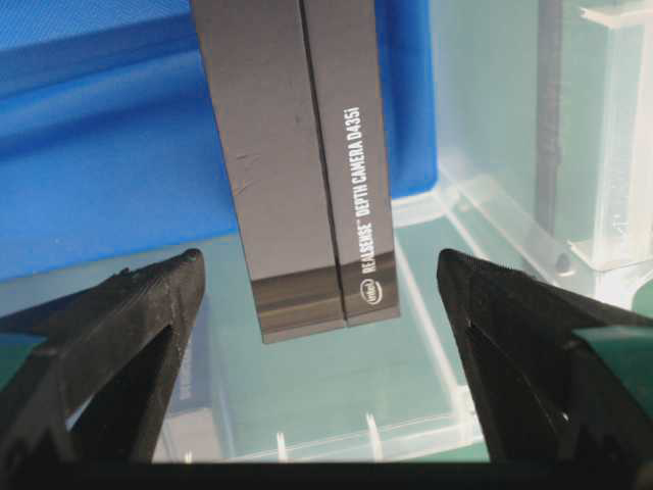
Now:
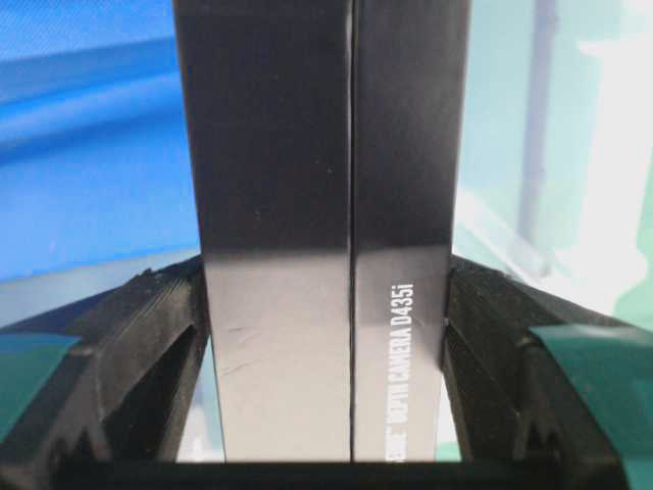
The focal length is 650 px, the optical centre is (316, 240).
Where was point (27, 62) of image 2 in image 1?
[21, 54]
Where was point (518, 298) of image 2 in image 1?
on the gripper
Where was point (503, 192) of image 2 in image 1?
[520, 176]
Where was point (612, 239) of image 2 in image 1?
[631, 229]
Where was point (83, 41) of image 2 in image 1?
[76, 30]
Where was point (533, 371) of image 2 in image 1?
on the gripper
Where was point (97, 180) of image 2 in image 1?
[100, 172]
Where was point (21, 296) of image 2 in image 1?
[33, 290]
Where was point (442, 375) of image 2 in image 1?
moved
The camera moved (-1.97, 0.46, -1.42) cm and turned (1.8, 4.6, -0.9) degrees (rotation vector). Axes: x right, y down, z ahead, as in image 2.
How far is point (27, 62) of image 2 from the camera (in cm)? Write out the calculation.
In image 1: (21, 54)
Lens distortion: small
Corrected for the turn = (21, 54) rotated by (-1.8, -4.6, 0.9) degrees = (-39, 64)
Shift in x = -39 - 27 = -66 px
Pixels from centre = -39 - 316 = -355 px
Depth = (focal length * move right - pixels from centre * move ahead) / shift = (650 * (-1.97) - (-355) * (-1.42)) / (-66) = (-1280.5 - 504.1) / (-66) = -1784.6 / (-66) = 27.0 cm
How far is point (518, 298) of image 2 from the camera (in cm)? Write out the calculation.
In image 1: it moves with the camera, so can't triangulate
Estimated depth ~ 11.9 cm
